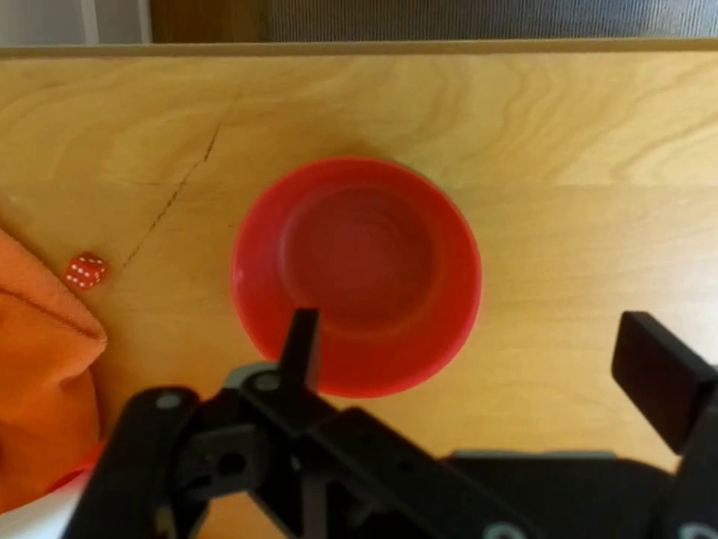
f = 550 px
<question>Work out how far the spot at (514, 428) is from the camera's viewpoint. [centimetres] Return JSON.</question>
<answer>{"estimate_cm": 33.2}</answer>
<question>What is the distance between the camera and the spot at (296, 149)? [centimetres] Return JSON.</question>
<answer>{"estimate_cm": 29.7}</answer>
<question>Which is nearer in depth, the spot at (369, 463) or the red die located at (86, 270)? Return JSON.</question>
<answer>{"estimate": "spot at (369, 463)"}</answer>
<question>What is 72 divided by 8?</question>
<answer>9</answer>
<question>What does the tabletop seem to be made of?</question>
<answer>The tabletop seems to be made of wood.</answer>
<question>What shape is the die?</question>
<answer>A cube</answer>
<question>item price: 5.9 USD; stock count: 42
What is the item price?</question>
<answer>The item price is 5.9 USD.</answer>
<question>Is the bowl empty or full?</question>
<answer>Empty</answer>
